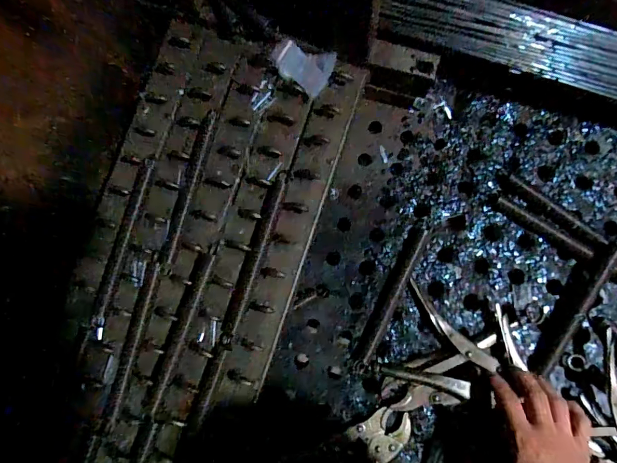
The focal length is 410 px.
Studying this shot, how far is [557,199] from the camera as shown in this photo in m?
0.58

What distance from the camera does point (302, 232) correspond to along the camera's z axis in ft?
1.72

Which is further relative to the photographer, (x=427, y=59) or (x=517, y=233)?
(x=517, y=233)

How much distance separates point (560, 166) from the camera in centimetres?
57.8

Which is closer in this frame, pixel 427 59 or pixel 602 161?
pixel 427 59

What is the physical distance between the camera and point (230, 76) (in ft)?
1.82

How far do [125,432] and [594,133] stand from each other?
2.396ft

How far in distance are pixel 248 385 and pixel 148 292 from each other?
17.3 cm

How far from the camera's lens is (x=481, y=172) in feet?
1.94

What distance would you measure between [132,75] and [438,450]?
63.7 centimetres

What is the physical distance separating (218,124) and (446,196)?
334mm

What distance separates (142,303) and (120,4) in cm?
37.5

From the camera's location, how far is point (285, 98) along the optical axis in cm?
54.5

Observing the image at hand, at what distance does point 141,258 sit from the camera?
532mm

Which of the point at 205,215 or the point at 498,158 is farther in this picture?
the point at 498,158

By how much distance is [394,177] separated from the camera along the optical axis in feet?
1.99

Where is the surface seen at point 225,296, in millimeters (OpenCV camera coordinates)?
(-104, 81, 521)

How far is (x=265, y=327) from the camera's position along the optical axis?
0.51 m

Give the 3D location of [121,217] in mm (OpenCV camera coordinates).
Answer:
(-243, -18, 538)

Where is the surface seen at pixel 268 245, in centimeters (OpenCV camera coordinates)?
(-5.0, 1.7, 52.0)

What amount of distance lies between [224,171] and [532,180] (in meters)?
0.43
